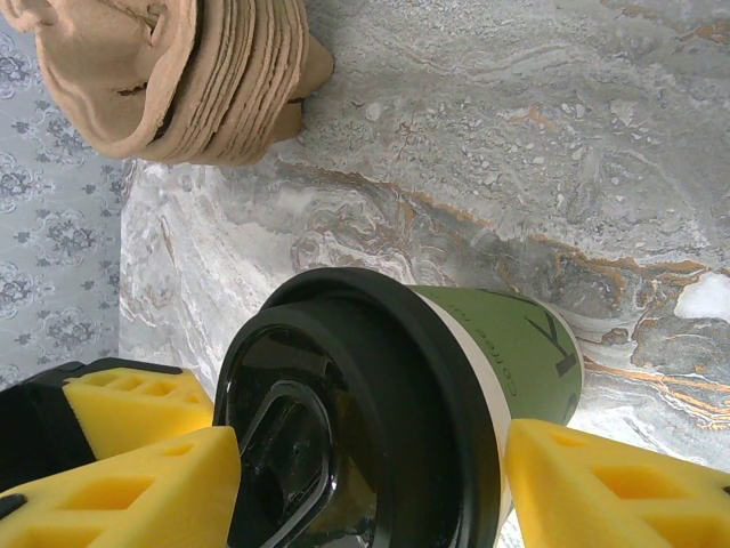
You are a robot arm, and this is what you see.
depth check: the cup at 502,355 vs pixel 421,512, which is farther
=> cup at 502,355
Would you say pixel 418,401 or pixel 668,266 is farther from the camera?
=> pixel 668,266
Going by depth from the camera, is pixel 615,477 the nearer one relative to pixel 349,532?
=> yes
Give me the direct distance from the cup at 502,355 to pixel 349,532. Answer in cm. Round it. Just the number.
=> 6
